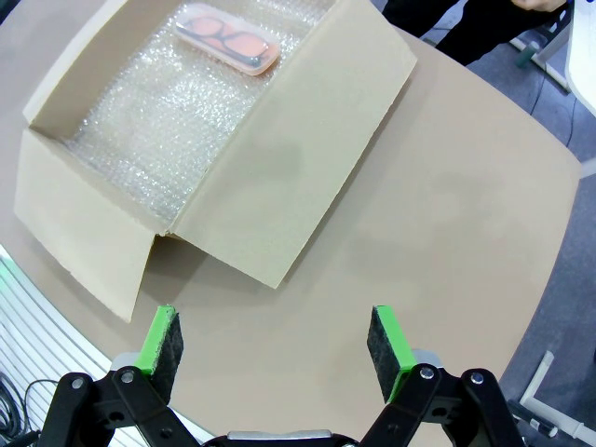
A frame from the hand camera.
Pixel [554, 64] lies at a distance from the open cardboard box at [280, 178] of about 189.7 cm.
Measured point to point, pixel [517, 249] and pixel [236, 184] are 35.4 cm apart.
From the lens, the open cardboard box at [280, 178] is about 32.3 cm away.
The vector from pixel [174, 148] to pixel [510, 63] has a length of 168.3 cm.
